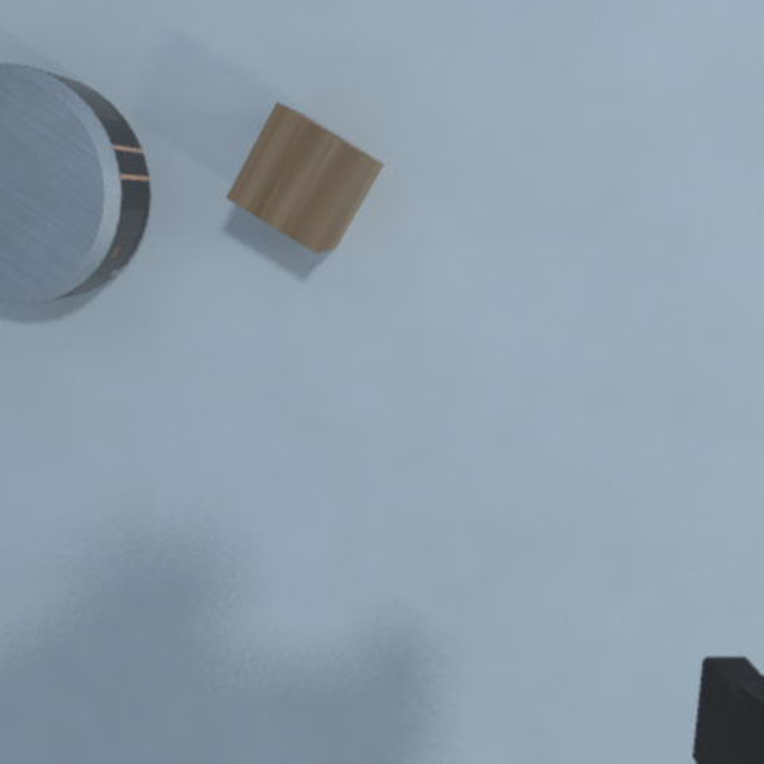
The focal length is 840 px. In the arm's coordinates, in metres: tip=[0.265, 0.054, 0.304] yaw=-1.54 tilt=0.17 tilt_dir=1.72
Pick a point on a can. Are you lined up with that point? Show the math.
Can: pixel (24, 183)
Where the gripper would land: (447, 370)
Offset right in the image ≈ -0.150 m
Offset up in the image ≈ 0.067 m
Image right, in the arm's axes = (cos(yaw), sin(yaw)) = (cos(-1.54), sin(-1.54)) = (0.031, -1.000)
Image up, in the arm's axes = (-sin(yaw), cos(yaw)) = (1.000, 0.031)
Move = offset right × image right + offset up × image up = -0.150 × (0.031, -1.000) + 0.067 × (1.000, 0.031) = (0.062, 0.152) m
New position = tip + move = (0.265, 0.054) + (0.062, 0.152) = (0.327, 0.206) m
Distance to move = √(0.062² + 0.152²) = 0.164 m
Lined up (within 0.02 m)? 0.164 ≥ 0.02, so no
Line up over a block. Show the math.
Block: pixel (304, 180)
Where the gripper would land: (447, 370)
Offset right in the image ≈ -0.048 m
Offset up in the image ≈ 0.070 m
Image right, in the arm's axes = (cos(yaw), sin(yaw)) = (cos(-1.54), sin(-1.54)) = (0.031, -1.000)
Image up, in the arm's axes = (-sin(yaw), cos(yaw)) = (1.000, 0.031)
Move = offset right × image right + offset up × image up = -0.048 × (0.031, -1.000) + 0.070 × (1.000, 0.031) = (0.069, 0.050) m
New position = tip + move = (0.265, 0.054) + (0.069, 0.050) = (0.334, 0.104) m
Distance to move = √(0.069² + 0.050²) = 0.085 m
Already lined up (within 0.02 m)? 0.085 ≥ 0.02, so no
